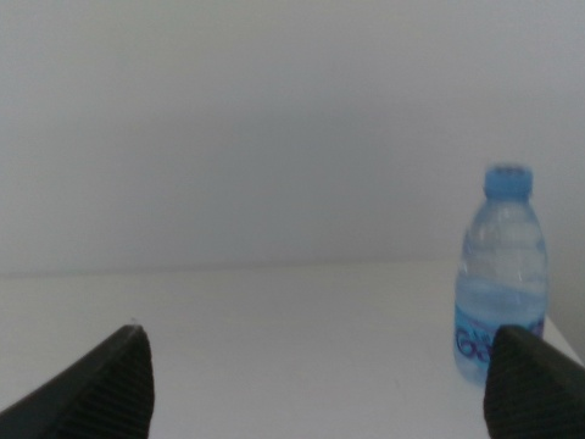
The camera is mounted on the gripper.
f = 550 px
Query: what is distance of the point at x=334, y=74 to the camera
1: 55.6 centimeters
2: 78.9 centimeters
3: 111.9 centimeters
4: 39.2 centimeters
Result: 1
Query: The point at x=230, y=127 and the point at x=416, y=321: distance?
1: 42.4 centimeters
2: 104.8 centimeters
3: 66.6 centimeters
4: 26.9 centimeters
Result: 4
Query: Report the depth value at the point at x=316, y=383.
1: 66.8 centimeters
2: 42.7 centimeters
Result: 2
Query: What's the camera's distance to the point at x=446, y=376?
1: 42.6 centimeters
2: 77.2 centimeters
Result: 1
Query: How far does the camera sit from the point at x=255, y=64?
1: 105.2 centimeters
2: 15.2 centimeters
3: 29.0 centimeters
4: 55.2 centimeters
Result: 4
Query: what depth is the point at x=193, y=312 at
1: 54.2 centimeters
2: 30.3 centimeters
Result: 1
